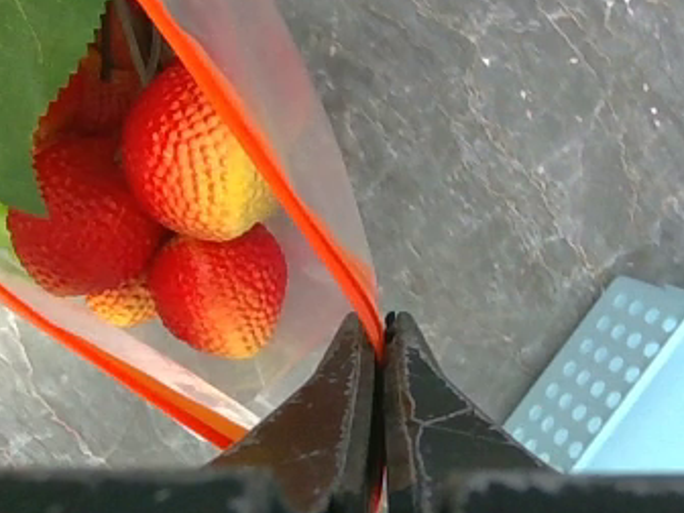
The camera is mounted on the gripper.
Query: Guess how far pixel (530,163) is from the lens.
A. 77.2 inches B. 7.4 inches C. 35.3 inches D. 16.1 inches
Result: D
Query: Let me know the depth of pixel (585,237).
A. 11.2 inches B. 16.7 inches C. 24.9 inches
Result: B
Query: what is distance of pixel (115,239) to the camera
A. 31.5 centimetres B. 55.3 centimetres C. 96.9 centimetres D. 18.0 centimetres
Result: D
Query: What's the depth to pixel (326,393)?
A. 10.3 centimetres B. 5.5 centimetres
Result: A
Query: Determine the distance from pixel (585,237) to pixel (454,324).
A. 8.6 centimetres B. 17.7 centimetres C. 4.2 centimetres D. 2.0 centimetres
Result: A
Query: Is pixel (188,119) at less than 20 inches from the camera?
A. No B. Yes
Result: B
